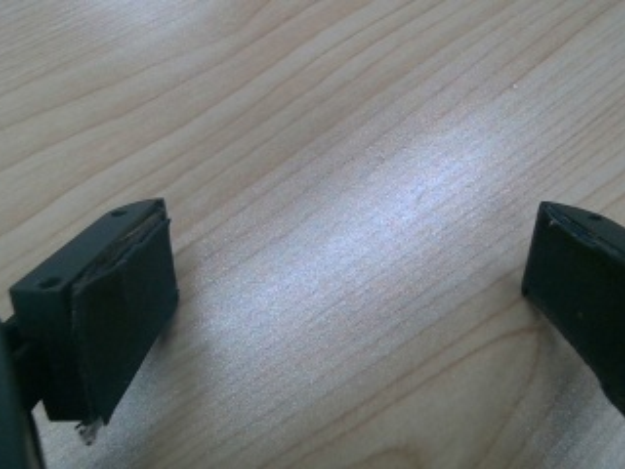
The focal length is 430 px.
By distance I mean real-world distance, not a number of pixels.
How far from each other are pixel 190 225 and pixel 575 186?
0.343 ft

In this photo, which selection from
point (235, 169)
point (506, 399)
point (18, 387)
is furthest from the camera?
point (235, 169)

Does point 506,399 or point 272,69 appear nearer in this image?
point 506,399

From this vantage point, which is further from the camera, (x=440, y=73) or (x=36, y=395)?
(x=440, y=73)

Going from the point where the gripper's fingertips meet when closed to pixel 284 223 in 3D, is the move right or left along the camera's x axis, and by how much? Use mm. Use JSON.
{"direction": "left", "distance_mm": 20}

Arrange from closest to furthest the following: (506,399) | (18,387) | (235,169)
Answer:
(18,387) → (506,399) → (235,169)

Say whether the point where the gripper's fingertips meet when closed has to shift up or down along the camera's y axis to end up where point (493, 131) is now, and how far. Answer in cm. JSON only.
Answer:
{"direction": "up", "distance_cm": 3.2}

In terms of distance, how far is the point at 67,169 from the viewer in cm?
11.6

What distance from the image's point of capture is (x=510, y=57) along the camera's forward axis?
0.133 metres

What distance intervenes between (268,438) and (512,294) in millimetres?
67

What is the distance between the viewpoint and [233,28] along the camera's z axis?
0.137 m

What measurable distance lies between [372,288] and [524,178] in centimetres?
5.4

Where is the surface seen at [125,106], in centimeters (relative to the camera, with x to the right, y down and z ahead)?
(-5.4, -3.7, 12.4)

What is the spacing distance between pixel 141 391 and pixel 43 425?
1.8cm

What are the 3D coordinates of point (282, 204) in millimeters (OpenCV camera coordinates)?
(-8, -8, 112)

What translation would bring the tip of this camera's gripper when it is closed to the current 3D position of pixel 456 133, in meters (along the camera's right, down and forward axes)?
(0.029, -0.031, 0.010)

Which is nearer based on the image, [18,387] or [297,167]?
[18,387]

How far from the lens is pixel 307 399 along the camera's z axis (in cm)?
9.3

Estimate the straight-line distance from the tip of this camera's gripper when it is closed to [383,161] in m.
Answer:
0.024

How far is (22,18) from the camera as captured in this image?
139 millimetres

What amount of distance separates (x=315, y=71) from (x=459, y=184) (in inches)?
2.20

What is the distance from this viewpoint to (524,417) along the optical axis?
0.092m

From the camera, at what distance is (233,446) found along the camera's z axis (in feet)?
0.295

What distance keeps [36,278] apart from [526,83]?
13.7cm

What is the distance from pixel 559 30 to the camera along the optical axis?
13.8cm

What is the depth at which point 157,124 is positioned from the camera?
0.122 m

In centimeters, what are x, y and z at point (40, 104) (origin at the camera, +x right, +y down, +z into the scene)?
(-7.9, -3.8, 12.5)
